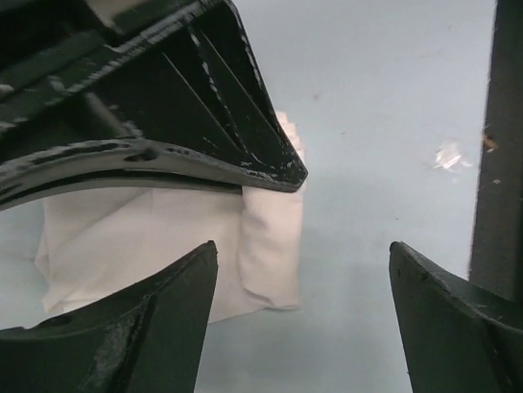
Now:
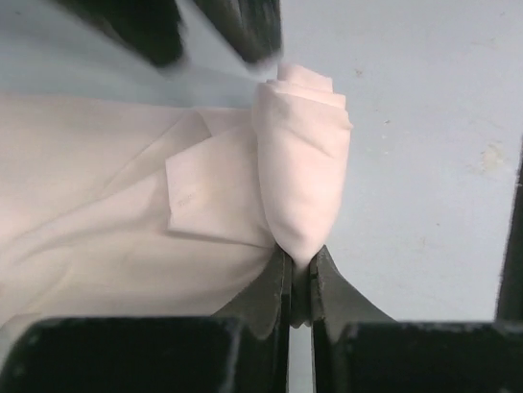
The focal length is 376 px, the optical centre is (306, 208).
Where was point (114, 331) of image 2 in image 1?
on the gripper
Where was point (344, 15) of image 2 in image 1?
[303, 55]
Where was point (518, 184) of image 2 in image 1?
[480, 177]
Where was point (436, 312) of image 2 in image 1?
hidden
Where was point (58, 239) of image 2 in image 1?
[97, 238]
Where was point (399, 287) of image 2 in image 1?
[361, 276]
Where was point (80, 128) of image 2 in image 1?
hidden
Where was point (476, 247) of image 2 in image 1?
[438, 238]
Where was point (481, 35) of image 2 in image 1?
[429, 49]
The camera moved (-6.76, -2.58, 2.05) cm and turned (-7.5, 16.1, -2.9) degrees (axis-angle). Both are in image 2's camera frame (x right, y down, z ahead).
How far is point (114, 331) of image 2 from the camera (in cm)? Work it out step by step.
Match in image 1: it moves with the camera, so can't triangulate
Depth by eye ≈ 3.5 cm
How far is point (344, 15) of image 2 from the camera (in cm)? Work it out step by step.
Match in image 1: (303, 55)
Lens distortion: small
With the camera's turn undone = (303, 55) rotated by (7.5, -16.1, 2.9) degrees = (200, -17)
Shift in x = 200 − 344 = -144 px
Pixels from centre = 200 − 306 = -106 px
Depth = (focal length × move right − pixels from centre × move ahead) ÷ shift = (376 × (-6.76) − (-106) × 2.05) ÷ (-144) = (-2541.76 − (-217.3)) ÷ (-144) = -2324.46 ÷ (-144) = 16.1 cm
